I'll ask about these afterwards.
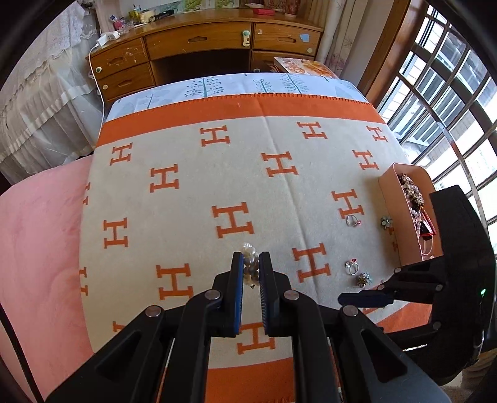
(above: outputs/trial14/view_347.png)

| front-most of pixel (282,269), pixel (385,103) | pixel (282,269) |
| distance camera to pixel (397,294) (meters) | 0.124 |
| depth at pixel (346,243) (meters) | 0.238 |
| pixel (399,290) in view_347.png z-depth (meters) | 0.122 |
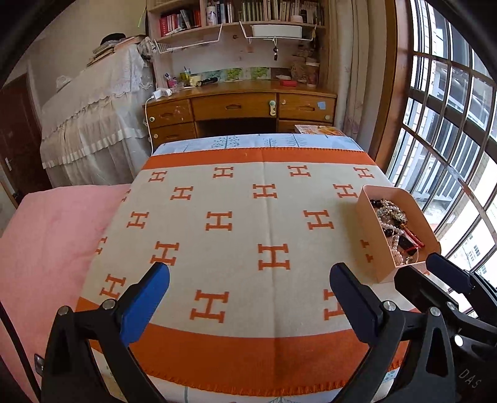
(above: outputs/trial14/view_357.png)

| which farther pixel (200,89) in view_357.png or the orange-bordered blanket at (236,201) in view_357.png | pixel (200,89) in view_357.png |
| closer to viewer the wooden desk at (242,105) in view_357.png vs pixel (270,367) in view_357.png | pixel (270,367) in view_357.png |
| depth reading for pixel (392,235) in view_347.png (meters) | 0.244 |
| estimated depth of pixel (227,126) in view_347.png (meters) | 0.303 |
